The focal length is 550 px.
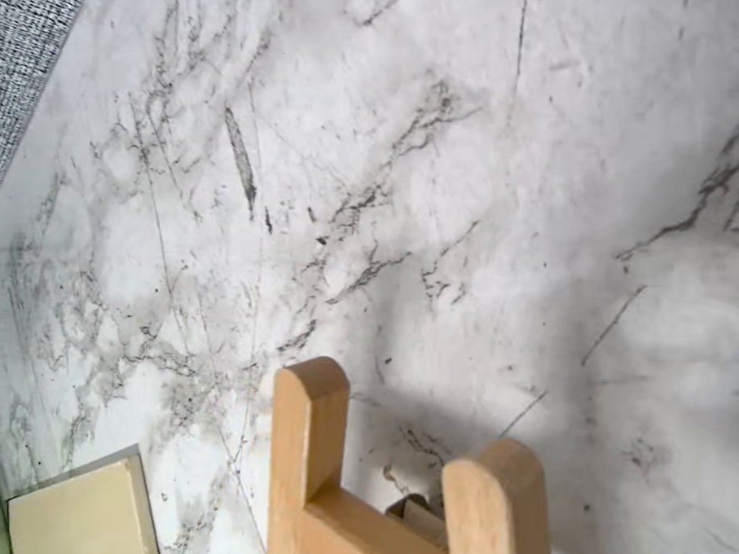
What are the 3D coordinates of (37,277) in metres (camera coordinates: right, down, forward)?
(-0.267, 0.002, 0.517)

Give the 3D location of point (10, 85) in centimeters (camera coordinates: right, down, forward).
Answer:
(-26.0, -13.2, 47.5)

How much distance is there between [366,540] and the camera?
14.1 cm

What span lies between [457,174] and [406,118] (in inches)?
0.97

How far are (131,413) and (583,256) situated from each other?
1.060 feet

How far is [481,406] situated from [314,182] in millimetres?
95

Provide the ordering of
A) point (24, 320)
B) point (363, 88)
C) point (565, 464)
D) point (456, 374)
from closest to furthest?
point (565, 464)
point (456, 374)
point (363, 88)
point (24, 320)

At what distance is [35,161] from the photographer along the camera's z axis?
1.603 ft

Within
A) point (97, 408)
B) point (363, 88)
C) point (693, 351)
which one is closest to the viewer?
point (693, 351)

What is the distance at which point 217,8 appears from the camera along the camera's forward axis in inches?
9.45

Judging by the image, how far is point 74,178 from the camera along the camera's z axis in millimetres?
413

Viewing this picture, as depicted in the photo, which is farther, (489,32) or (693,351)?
(489,32)

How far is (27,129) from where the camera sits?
534 millimetres

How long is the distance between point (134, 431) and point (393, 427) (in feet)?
0.797

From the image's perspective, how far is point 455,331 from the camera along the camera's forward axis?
0.151 metres

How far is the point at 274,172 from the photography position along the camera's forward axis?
21.7 centimetres

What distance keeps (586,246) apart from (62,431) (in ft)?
1.628

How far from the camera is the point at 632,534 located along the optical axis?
113 millimetres

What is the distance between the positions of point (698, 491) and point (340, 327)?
122 millimetres

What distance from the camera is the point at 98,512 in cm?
41.3

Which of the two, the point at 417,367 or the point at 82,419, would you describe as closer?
the point at 417,367

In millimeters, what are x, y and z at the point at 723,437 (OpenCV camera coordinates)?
(70, 30, 96)

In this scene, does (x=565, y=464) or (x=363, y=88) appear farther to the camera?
(x=363, y=88)
